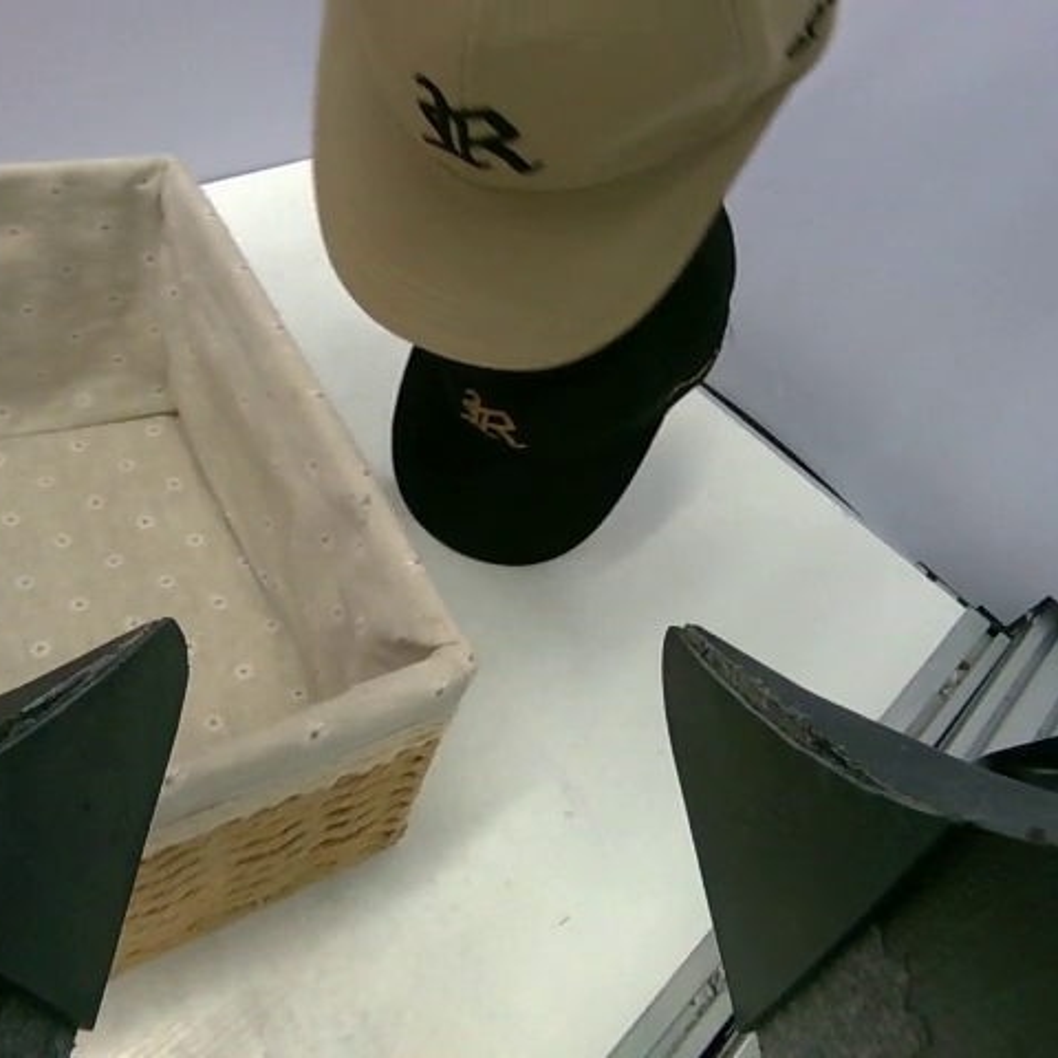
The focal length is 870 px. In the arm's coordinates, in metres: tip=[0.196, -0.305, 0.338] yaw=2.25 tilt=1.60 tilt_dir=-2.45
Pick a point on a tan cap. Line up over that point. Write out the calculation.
Tan cap: pixel (527, 159)
Where the gripper would land: (276, 1033)
Gap right in the image ≈ 0.023 m
Gap up in the image ≈ 0.175 m
Image right, in the arm's axes = (cos(yaw), sin(yaw)) = (cos(2.25), sin(2.25)) = (-0.628, 0.778)
Image up, in the arm's axes = (-sin(yaw), cos(yaw)) = (-0.778, -0.628)
Move = gap right × image right + gap up × image up = 0.023 × (-0.628, 0.778) + 0.175 × (-0.778, -0.628) = (-0.151, -0.092) m
Target = tip + move = (0.196, -0.305) + (-0.151, -0.092) = (0.045, -0.397) m
Distance to move = √((-0.151)² + (-0.092)²) = 0.177 m
Lined up before moving (within 0.02 m)? 0.177 ≥ 0.02, so no
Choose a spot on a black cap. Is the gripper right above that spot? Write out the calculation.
Black cap: pixel (512, 461)
Where the gripper would land: (276, 1033)
Gap right in the image ≈ 0.089 m
Gap up in the image ≈ 0.295 m
Image right, in the arm's axes = (cos(yaw), sin(yaw)) = (cos(2.25), sin(2.25)) = (-0.628, 0.778)
Image up, in the arm's axes = (-sin(yaw), cos(yaw)) = (-0.778, -0.628)
Move = gap right × image right + gap up × image up = 0.089 × (-0.628, 0.778) + 0.295 × (-0.778, -0.628) = (-0.285, -0.116) m
Target = tip + move = (0.196, -0.305) + (-0.285, -0.116) = (-0.089, -0.421) m
Distance to move = √((-0.285)² + (-0.116)²) = 0.308 m
Lined up (within 0.02 m)? 0.308 ≥ 0.02, so no
